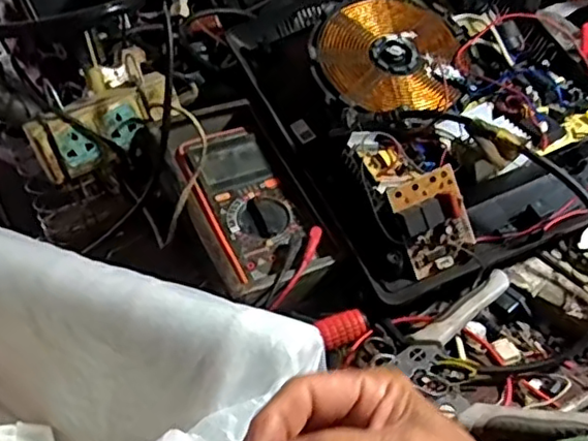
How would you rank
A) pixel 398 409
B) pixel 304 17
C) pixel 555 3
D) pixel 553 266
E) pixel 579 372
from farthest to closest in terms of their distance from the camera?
1. pixel 555 3
2. pixel 304 17
3. pixel 553 266
4. pixel 579 372
5. pixel 398 409

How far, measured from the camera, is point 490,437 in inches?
15.46

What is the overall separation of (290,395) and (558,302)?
0.284 meters

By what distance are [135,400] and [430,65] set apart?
411 mm

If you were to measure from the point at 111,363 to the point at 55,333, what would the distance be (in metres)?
0.040

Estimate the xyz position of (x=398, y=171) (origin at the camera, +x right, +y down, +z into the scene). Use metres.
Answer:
(0.084, -0.039, 0.510)

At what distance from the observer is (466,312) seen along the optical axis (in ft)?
1.516

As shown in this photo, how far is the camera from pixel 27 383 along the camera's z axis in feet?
1.296

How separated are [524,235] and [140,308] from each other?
316mm

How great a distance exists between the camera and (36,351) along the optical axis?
1.266ft

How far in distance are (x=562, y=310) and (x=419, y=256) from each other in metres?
0.115

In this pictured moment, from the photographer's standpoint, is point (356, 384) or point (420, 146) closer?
point (356, 384)

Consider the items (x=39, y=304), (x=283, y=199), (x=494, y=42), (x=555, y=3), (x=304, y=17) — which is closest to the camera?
(x=39, y=304)

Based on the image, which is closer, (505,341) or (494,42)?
(505,341)

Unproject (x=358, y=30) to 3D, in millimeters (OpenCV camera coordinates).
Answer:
(63, -183, 617)

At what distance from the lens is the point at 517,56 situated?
2.038ft

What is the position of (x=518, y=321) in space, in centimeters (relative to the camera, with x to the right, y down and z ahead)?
(17.4, 7.9, 48.4)

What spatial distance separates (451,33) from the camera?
0.631 meters

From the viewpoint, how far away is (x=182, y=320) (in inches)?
13.79

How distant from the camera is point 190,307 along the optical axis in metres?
0.356

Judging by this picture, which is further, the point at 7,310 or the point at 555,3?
the point at 555,3

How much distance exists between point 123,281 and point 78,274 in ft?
0.093

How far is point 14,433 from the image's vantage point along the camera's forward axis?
15.36 inches
